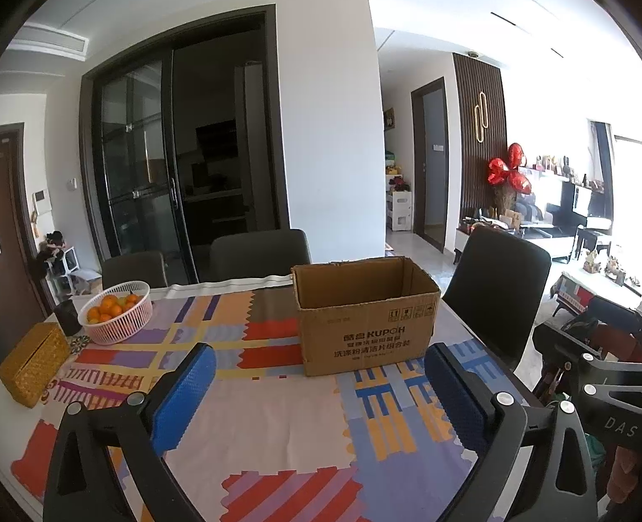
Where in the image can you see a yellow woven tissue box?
(32, 371)

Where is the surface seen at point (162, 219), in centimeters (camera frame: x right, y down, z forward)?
(-110.9, -30.0, 155.0)

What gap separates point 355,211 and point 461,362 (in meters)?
1.243

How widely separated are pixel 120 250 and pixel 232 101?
1.402 metres

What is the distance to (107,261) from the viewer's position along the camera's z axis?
2.666ft

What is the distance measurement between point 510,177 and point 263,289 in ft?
8.685

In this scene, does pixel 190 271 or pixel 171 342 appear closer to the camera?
pixel 171 342

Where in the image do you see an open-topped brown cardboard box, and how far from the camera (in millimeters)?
(367, 318), 375 millimeters

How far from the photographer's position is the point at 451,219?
2570 millimetres

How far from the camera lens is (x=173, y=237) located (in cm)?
160.5

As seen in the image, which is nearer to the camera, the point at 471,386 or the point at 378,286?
the point at 471,386

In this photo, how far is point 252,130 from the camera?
1.463 meters

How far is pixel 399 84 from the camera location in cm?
312.7

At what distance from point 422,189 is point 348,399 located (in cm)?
362.9

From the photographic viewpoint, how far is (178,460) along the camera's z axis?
9.69 inches

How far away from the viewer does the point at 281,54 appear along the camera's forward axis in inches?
44.43

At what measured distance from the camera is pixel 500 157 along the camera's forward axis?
214.0 cm

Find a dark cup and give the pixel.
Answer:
(67,318)

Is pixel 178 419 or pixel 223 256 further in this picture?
pixel 223 256

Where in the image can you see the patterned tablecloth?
(256, 427)

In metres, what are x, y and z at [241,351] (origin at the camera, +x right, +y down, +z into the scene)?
(-0.163, 0.185, 0.489)
